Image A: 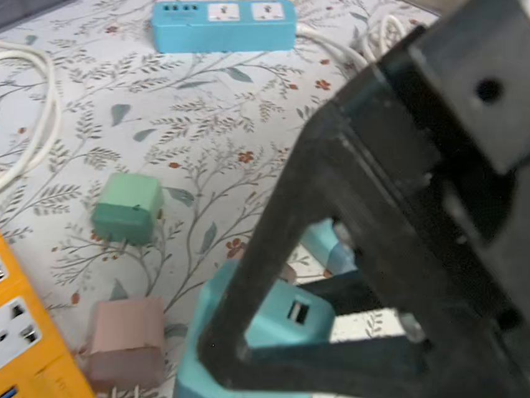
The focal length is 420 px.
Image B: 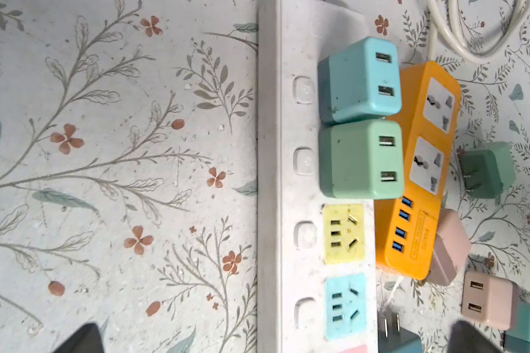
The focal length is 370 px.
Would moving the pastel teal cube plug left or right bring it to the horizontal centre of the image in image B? Left.
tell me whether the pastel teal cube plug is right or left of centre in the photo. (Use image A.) Left.
